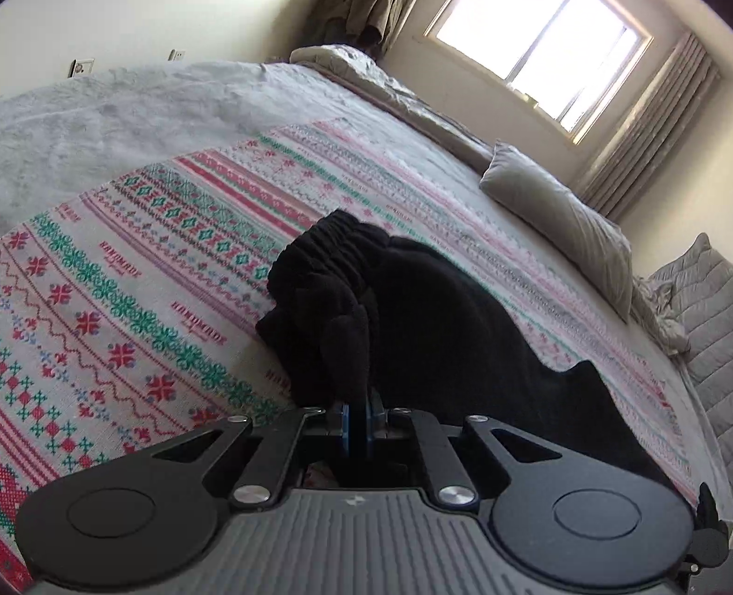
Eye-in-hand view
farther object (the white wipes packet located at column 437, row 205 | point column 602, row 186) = white wipes packet not visible
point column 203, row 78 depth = 0.490 m
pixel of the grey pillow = column 560, row 224
